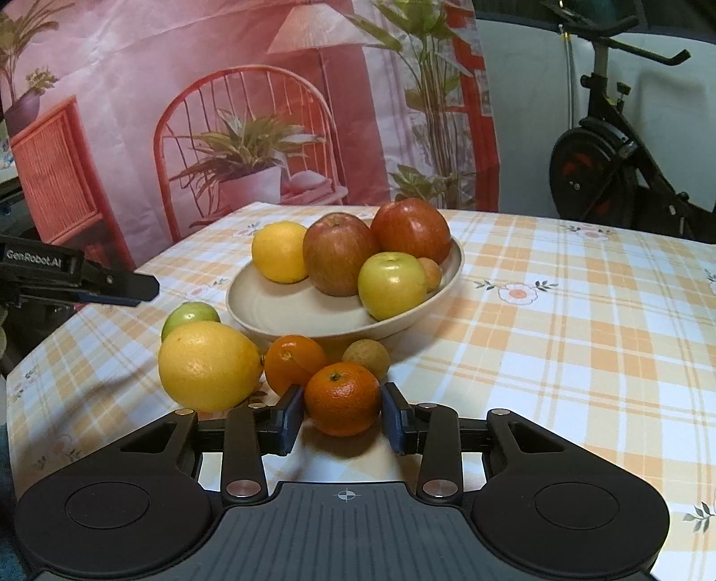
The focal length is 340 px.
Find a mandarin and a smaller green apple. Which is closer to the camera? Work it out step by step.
Mandarin: pixel (341, 398), depth ≈ 12.8 cm
Smaller green apple: pixel (391, 285), depth ≈ 20.5 cm
Compare the depths: 12.8 < 20.5
Closer: mandarin
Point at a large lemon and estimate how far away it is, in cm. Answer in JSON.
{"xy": [210, 366], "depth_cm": 16.8}
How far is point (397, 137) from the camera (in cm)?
74.6
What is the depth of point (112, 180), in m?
0.55
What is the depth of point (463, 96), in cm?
73.3
